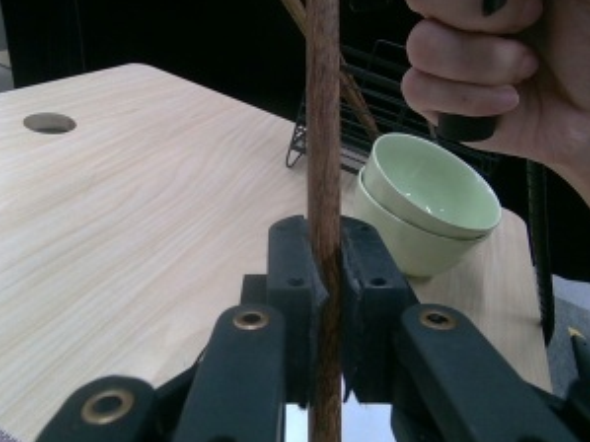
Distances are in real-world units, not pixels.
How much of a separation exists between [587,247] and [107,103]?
4.761 feet

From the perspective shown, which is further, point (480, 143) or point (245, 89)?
point (245, 89)

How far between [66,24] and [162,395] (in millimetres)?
1597

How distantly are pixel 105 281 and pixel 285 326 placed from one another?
0.253m

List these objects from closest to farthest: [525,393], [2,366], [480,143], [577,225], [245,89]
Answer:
[525,393]
[480,143]
[2,366]
[245,89]
[577,225]

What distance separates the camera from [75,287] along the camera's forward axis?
276 mm

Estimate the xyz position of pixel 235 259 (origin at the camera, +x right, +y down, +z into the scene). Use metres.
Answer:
(-0.048, 0.031, 0.342)

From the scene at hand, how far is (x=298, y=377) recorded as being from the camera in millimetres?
76

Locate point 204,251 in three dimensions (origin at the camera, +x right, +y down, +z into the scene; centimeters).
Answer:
(-7.3, 2.5, 33.9)

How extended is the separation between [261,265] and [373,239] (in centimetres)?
25.4

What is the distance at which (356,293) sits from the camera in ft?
0.258

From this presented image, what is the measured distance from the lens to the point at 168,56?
1.297 metres

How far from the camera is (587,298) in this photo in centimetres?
163.7

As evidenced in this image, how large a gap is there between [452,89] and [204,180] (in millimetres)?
295

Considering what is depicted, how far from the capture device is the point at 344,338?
3.36 inches

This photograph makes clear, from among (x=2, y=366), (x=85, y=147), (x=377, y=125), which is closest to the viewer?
(x=2, y=366)

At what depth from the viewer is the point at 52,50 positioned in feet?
4.454

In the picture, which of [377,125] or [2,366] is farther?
[377,125]

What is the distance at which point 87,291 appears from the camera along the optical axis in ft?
0.907

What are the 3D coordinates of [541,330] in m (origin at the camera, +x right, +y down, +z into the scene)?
(0.216, 0.096, 0.381)

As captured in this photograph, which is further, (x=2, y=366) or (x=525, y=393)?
(x=2, y=366)

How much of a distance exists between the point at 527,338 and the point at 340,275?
344 millimetres

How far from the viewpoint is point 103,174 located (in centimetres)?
38.7
